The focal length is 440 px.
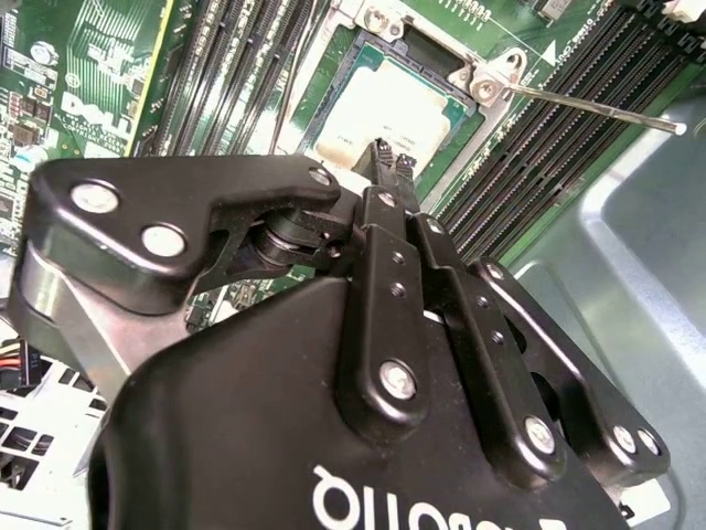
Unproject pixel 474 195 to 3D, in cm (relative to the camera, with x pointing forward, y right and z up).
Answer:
(18.8, 5.4, 2.9)

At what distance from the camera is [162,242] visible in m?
0.072

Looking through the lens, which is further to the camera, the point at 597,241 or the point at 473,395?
the point at 597,241

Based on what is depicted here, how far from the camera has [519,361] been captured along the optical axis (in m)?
0.091

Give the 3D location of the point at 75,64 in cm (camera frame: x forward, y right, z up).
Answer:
(15.9, -10.1, 7.3)

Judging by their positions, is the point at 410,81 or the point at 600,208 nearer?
the point at 410,81

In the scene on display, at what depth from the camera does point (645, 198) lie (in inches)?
6.55

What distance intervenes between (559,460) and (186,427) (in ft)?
0.195

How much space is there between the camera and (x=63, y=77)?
16.1 centimetres

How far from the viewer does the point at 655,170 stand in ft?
0.549

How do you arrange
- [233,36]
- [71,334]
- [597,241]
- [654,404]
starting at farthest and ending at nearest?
[597,241] → [233,36] → [654,404] → [71,334]

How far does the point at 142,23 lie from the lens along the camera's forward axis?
0.494ft

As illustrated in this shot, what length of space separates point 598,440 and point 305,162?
0.314 feet

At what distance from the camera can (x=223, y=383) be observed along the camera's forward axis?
0.061 metres

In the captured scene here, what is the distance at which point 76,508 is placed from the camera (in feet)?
0.674

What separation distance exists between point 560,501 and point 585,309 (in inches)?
4.29

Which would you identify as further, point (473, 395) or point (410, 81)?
point (410, 81)

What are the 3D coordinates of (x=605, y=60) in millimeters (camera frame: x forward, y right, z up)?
(156, 92, 73)

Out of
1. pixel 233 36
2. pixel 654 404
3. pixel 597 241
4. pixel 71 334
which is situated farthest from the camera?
pixel 597 241

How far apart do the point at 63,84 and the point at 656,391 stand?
0.229 m

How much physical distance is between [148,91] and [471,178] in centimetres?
12.5

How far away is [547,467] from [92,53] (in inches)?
7.36

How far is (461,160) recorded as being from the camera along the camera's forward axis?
0.179 metres
